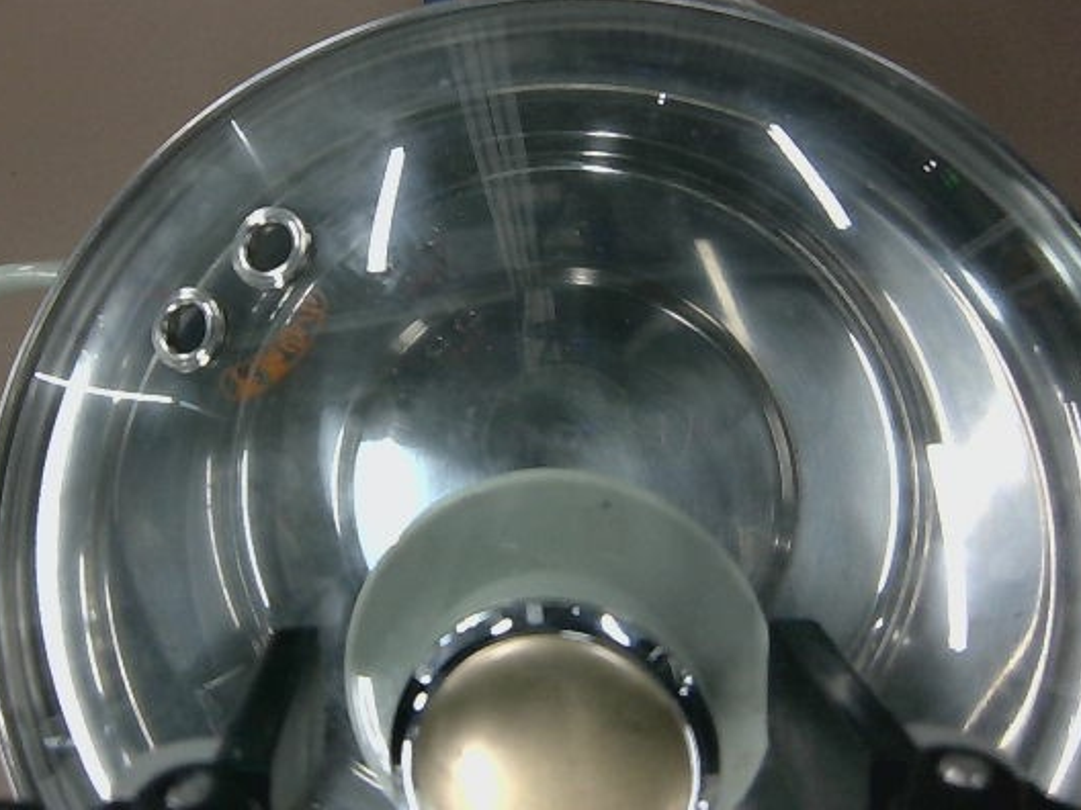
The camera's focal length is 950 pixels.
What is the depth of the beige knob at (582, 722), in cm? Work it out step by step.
True size ≈ 3.7 cm
Endpoints: (422, 722), (686, 722)
Size in pixels = 686 - 422 = 264 px
Depth = focal length * true size / size in pixels = 950 * 3.7 / 264 = 13.3 cm
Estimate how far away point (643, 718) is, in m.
0.132
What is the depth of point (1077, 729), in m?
0.182
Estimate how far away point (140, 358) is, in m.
0.212
